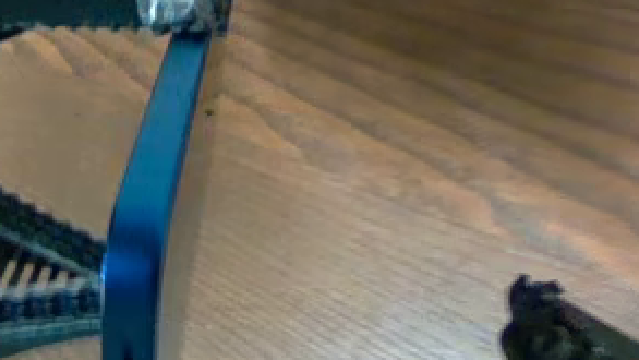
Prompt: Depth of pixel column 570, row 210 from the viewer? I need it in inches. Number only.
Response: 10.1

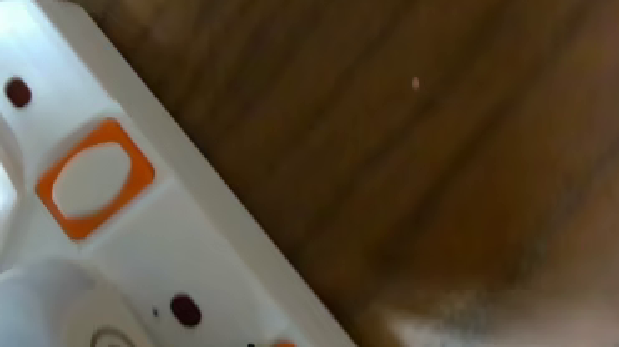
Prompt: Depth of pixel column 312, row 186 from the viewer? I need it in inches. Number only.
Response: 4.6

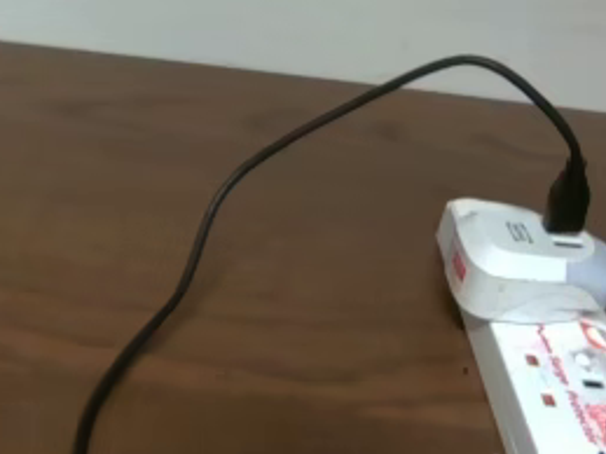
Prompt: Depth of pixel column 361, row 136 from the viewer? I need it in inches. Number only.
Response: 21.3

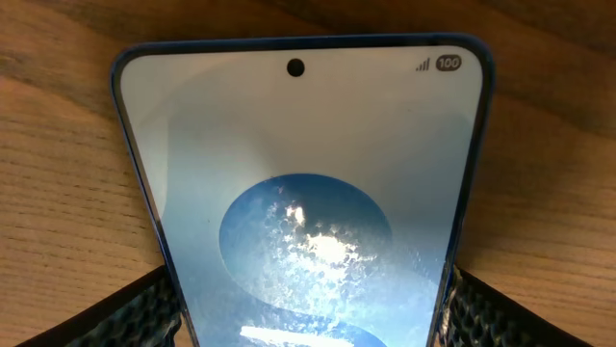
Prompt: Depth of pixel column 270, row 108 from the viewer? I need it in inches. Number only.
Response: 2.5

